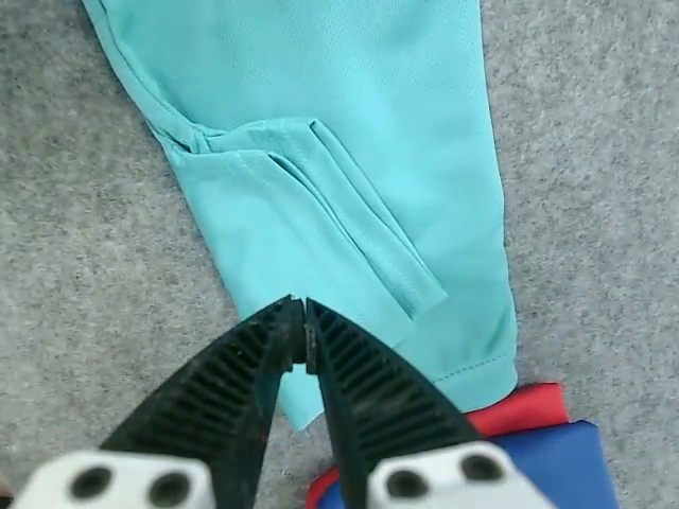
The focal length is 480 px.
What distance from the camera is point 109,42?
0.597 ft

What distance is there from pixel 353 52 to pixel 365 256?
8.7cm

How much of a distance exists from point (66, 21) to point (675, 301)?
0.309 m

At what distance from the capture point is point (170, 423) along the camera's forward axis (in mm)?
87

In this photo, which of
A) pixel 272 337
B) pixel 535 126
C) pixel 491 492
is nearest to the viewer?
pixel 491 492

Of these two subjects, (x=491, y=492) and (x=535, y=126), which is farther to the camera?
(x=535, y=126)

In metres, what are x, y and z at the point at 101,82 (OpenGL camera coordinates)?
(-0.090, 0.064, -0.187)

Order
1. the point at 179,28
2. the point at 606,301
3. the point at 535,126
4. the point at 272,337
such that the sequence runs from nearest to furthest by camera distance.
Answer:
1. the point at 272,337
2. the point at 179,28
3. the point at 535,126
4. the point at 606,301

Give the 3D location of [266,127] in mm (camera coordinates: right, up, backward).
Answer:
(-27, 50, -199)

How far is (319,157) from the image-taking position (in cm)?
20.4

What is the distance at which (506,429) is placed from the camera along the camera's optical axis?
9.96 inches

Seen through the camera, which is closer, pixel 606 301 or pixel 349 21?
pixel 349 21

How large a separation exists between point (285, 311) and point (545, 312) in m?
0.172

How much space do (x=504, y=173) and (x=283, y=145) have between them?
9.9cm

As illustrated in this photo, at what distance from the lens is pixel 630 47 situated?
0.659 ft

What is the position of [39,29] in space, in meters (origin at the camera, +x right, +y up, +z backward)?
(-0.109, 0.081, -0.178)

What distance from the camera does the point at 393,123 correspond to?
20.3 cm

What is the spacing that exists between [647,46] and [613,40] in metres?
0.016

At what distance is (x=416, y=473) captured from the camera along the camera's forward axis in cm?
7.5

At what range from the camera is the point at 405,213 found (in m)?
0.219

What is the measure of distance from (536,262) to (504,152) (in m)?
0.059

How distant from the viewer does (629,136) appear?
0.216m

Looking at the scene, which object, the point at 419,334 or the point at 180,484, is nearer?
the point at 180,484
